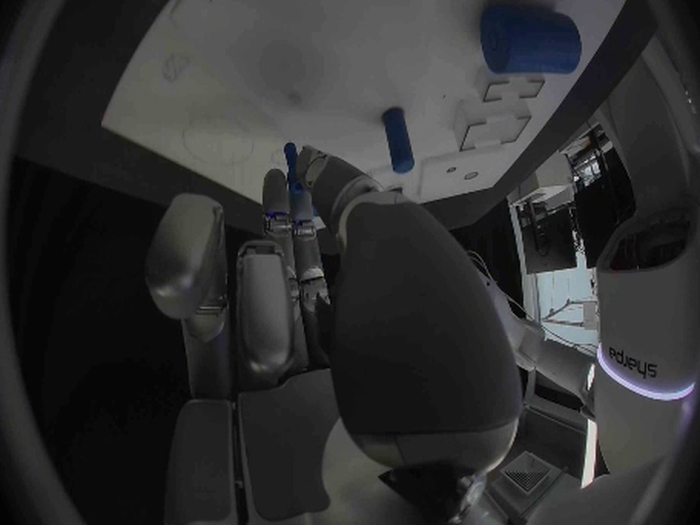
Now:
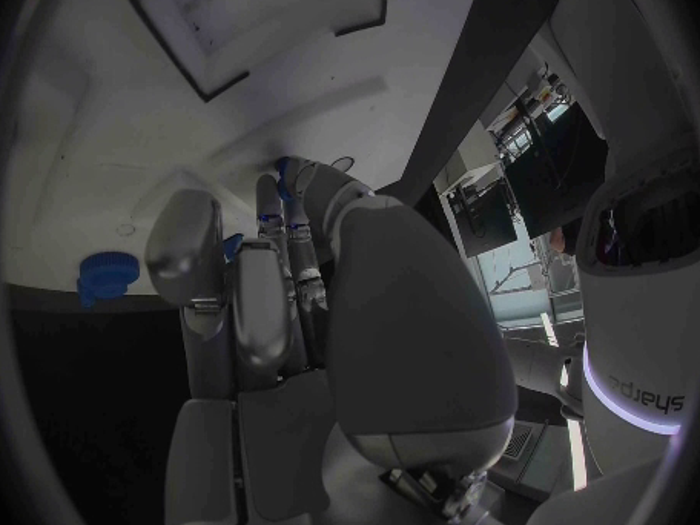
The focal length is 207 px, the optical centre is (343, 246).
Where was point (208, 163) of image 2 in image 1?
[424, 162]
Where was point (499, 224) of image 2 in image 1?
[562, 247]
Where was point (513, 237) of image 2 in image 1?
[573, 263]
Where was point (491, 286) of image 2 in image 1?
[546, 312]
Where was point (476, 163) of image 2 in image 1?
[548, 182]
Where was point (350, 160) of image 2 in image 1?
[475, 175]
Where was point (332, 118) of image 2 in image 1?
[479, 158]
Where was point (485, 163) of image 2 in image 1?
[557, 183]
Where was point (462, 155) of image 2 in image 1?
[537, 174]
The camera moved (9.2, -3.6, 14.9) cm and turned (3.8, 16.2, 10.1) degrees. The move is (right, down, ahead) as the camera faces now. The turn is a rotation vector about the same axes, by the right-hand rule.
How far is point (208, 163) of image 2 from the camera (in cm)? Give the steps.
Same point in image 1: (424, 162)
Lens distortion: too large to triangulate
Depth ≈ 9.9 cm
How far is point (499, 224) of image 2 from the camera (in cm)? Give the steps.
Same point in image 1: (562, 247)
Lens distortion: too large to triangulate
Depth ≈ 130.8 cm
